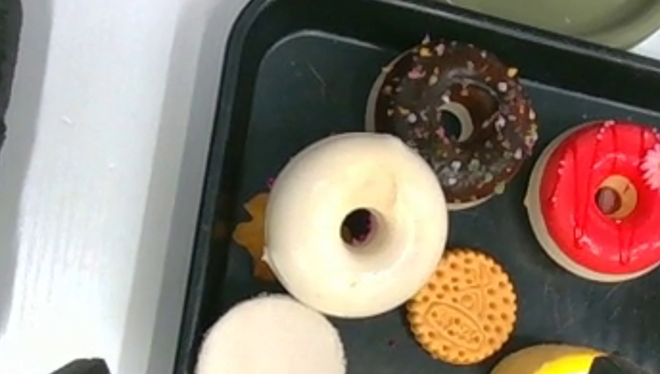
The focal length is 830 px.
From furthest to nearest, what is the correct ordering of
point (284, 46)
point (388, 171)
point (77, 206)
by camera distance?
point (284, 46), point (77, 206), point (388, 171)

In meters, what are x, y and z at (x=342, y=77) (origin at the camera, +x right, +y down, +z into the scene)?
(0.006, -0.045, 0.354)

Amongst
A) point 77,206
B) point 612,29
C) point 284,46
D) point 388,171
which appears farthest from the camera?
point 612,29

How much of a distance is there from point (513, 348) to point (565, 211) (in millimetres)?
64

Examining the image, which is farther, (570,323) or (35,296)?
(570,323)

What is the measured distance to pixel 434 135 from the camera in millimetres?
328

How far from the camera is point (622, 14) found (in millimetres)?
381

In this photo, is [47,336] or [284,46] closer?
[47,336]

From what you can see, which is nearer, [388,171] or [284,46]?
[388,171]

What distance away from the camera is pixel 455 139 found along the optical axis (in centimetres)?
34.6

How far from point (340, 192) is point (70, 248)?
0.357 ft

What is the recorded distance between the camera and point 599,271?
1.133 feet

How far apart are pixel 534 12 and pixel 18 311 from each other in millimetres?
249

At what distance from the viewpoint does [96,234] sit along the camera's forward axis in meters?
0.324

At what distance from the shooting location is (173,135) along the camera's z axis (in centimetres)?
33.6

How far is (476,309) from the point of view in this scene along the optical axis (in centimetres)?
34.3

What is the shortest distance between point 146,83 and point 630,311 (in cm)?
23.4

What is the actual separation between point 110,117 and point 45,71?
3.0 centimetres

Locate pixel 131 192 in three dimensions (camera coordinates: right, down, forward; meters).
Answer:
(-0.077, 0.003, 0.329)

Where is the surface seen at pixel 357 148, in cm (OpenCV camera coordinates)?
(1.0, -1.3, 29.7)

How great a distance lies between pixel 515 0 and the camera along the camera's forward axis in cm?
37.0

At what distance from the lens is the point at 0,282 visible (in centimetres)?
31.4
